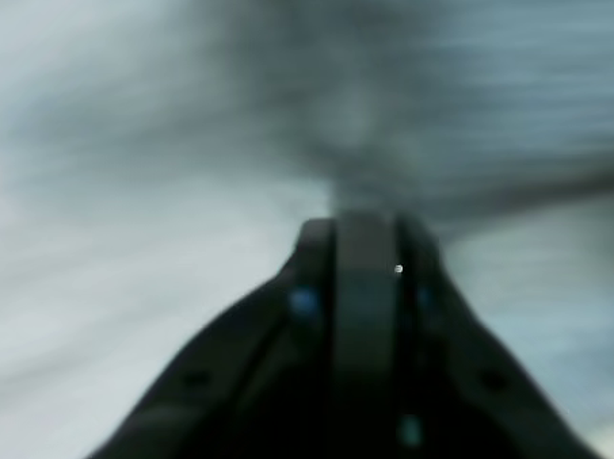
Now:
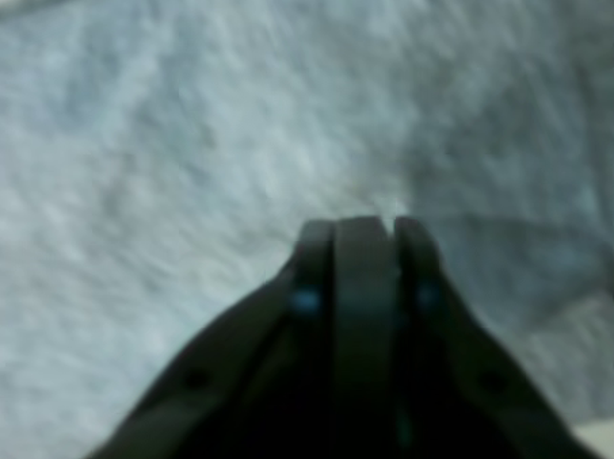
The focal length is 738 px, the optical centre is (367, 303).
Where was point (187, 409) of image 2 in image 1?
on the gripper
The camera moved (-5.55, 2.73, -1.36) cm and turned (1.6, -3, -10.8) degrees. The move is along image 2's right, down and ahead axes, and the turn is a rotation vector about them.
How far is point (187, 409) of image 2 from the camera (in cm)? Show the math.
Match in image 1: it moves with the camera, so can't triangulate
Depth ≈ 8.1 cm
